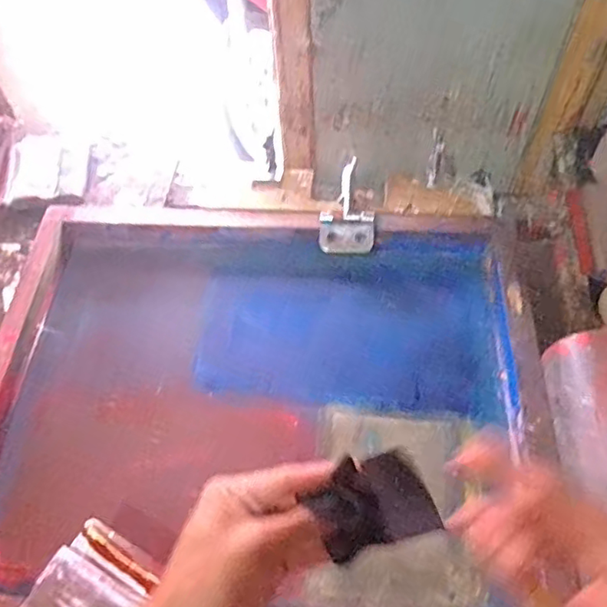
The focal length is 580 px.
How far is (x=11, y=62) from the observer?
825 mm

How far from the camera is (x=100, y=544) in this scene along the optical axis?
1.578 feet

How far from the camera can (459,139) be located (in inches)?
32.11

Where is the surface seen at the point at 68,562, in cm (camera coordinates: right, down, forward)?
(-19.1, 21.1, 46.1)

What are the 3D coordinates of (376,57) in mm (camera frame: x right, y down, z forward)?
(90, -304, 734)

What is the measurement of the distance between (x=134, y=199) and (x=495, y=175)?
50.4 cm

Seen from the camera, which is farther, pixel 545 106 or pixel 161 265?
pixel 545 106

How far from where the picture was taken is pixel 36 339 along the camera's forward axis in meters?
0.639

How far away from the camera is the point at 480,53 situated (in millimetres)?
717

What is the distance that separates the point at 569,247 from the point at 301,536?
52.0 centimetres

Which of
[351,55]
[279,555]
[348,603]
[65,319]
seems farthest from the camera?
[351,55]

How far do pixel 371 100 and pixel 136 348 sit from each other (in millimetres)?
446

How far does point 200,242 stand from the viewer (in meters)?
0.694

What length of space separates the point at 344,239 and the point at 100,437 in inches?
13.12

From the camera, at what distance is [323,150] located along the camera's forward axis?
853 mm

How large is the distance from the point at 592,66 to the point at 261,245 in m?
0.460

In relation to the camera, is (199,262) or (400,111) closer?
(199,262)

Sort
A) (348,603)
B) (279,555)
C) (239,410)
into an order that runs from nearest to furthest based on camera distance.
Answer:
(279,555), (348,603), (239,410)

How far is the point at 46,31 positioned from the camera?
2.881 ft

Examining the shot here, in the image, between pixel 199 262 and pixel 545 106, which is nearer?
pixel 199 262

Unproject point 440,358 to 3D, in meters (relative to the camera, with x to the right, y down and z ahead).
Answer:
(0.144, 0.059, 0.616)

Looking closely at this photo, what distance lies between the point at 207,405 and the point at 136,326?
13.0cm

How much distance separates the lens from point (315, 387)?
60.4 cm
